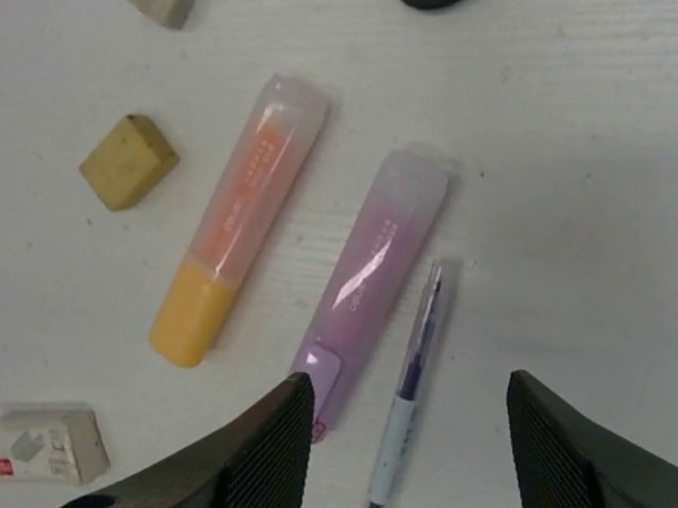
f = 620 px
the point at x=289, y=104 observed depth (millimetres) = 220
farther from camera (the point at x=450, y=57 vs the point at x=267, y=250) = point at x=267, y=250
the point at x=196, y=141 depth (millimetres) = 244
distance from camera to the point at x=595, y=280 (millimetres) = 195
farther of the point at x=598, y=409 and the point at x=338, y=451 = point at x=338, y=451
